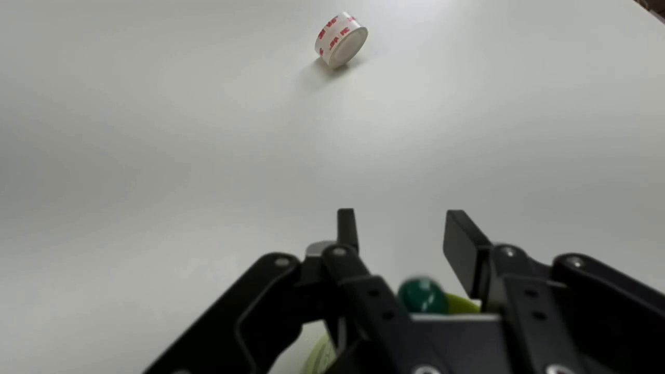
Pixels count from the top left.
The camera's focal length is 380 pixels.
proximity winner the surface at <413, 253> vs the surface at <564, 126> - The surface at <413, 253>
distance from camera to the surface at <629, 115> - 0.405 m
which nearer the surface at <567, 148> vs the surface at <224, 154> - The surface at <224, 154>
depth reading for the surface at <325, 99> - 0.319 m
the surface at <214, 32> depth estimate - 0.318 m
